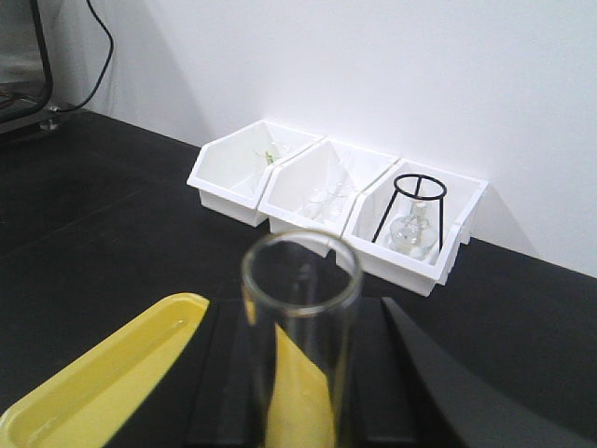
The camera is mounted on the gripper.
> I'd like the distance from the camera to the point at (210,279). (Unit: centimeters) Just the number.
70.9
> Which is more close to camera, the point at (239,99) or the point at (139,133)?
point at (239,99)
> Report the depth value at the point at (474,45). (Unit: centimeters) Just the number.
72.2
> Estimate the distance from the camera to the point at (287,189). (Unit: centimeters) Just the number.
82.9
